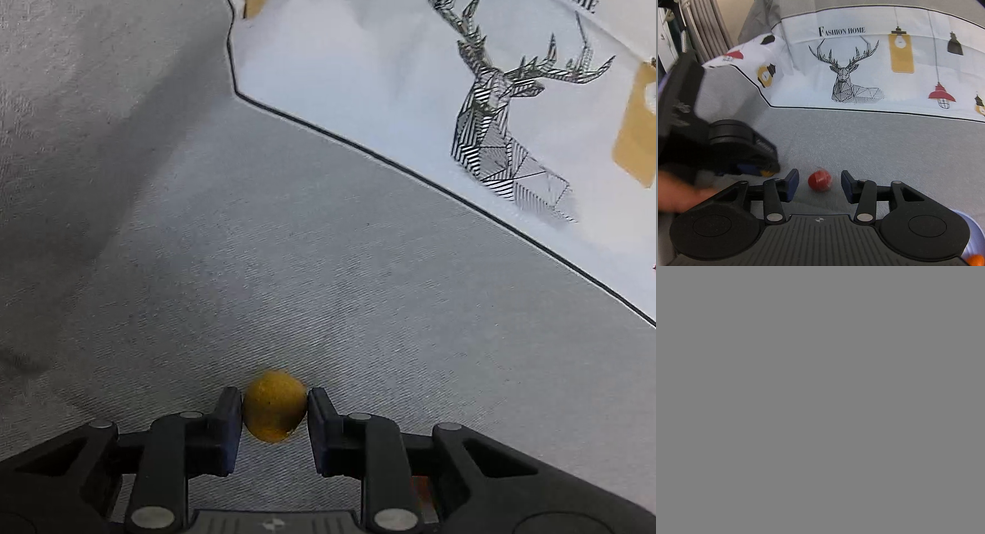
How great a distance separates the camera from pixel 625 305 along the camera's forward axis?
10.81 inches

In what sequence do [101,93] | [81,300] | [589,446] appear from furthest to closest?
[589,446], [81,300], [101,93]

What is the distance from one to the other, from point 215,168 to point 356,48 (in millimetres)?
166

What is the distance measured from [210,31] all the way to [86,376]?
0.577ft

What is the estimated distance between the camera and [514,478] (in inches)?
2.65

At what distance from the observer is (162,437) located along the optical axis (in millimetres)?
83

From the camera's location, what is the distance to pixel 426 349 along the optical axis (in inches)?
8.19

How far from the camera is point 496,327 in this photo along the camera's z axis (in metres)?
0.227

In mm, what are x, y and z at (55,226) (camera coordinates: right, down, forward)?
(-103, -17, 133)

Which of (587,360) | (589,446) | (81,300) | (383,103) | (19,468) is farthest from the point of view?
(383,103)

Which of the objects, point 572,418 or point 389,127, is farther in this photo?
point 389,127

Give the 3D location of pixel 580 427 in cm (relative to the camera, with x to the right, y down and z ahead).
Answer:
(16.4, 9.6, 21.2)

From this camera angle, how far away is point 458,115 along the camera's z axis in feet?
0.966

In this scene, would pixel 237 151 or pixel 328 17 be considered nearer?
pixel 237 151

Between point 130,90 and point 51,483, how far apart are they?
0.140 metres

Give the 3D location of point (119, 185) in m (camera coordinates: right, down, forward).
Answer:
(-0.092, -0.038, 0.166)

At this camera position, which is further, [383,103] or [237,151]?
[383,103]

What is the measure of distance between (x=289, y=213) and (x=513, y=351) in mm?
152

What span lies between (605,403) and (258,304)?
0.789 feet

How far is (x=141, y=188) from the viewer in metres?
0.190

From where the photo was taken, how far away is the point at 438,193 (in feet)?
0.861

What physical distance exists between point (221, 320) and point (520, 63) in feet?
1.016

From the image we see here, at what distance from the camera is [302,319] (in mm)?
197
